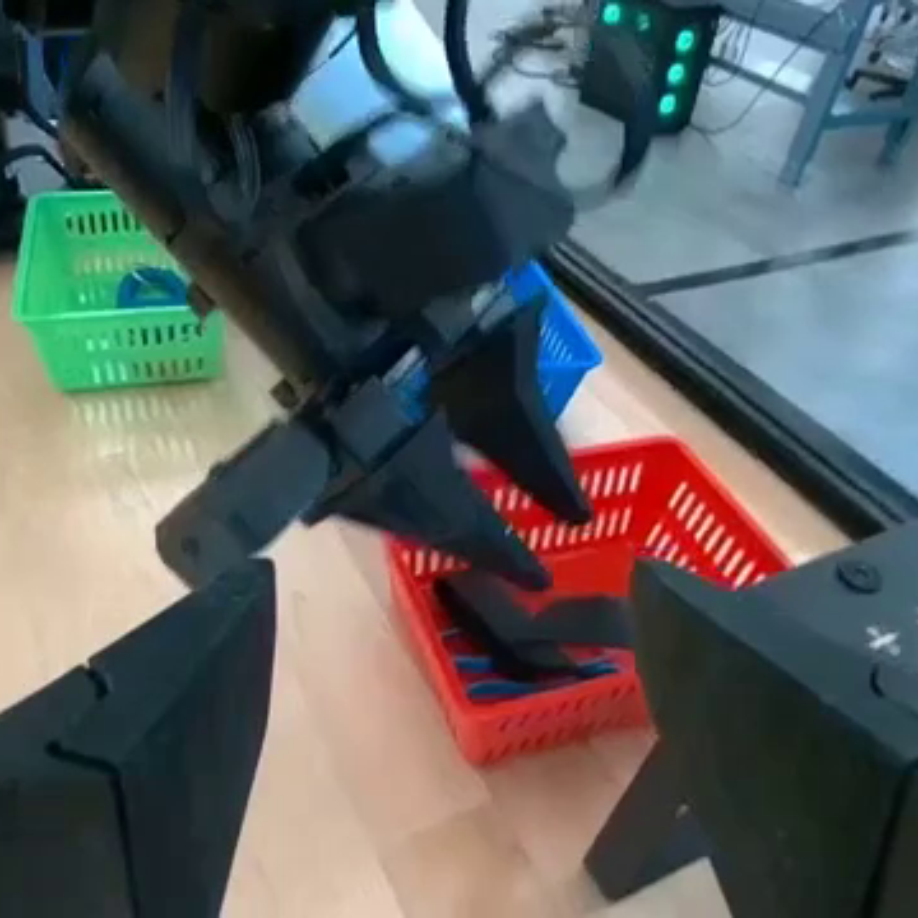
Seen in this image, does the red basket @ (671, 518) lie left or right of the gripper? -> Right.
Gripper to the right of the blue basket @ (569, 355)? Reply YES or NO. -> NO.
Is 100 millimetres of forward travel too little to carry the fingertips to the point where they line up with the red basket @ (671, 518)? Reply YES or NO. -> YES.
